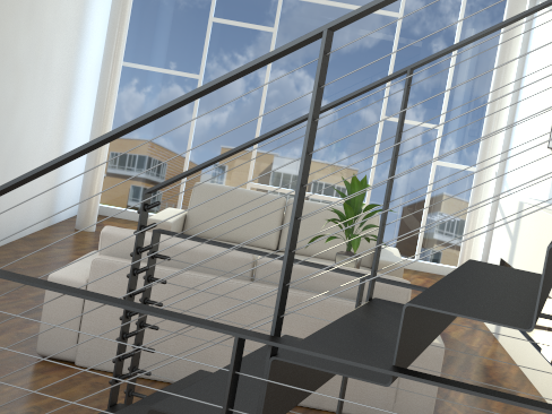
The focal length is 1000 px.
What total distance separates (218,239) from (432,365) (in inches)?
113

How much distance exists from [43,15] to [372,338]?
457 centimetres

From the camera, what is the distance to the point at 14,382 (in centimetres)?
372

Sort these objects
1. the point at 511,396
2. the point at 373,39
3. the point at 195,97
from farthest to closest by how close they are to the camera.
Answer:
the point at 373,39
the point at 195,97
the point at 511,396

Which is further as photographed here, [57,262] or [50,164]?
[57,262]

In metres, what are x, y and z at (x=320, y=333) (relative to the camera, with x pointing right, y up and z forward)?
(0.10, -0.29, 2.31)

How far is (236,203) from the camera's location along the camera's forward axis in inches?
263

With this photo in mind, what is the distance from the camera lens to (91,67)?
25.6 feet

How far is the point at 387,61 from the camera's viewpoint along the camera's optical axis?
27.3 feet

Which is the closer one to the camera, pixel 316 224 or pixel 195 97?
pixel 195 97

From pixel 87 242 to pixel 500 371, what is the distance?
311 centimetres

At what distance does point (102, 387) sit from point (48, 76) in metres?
3.34

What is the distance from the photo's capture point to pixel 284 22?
27.3 feet

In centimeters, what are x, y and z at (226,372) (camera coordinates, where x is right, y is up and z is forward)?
(-12, -40, 247)

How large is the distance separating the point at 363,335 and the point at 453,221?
6192mm

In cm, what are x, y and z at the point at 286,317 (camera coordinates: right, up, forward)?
(4, -43, 398)

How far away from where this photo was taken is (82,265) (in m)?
4.31

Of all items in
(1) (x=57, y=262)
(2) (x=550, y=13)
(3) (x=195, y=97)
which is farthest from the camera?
(2) (x=550, y=13)

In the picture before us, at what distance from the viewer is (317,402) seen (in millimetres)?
4001

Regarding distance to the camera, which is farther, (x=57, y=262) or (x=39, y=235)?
(x=39, y=235)

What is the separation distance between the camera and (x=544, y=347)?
16.3 feet

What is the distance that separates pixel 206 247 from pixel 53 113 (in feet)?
10.8

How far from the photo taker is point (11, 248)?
632 centimetres
